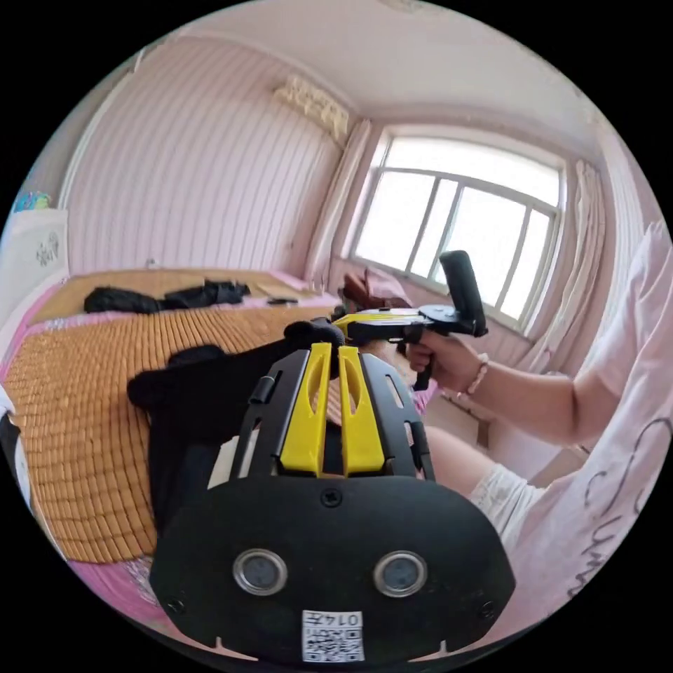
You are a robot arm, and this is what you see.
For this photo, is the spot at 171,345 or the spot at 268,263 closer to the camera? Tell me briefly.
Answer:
The spot at 171,345 is closest.
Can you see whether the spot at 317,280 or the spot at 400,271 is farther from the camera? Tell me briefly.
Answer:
The spot at 317,280 is the more distant one.
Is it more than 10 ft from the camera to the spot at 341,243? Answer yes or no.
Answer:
No.
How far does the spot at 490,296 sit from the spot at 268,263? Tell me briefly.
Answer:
They're about 8.9 ft apart.
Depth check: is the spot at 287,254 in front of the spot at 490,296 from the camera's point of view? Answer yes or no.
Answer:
No.
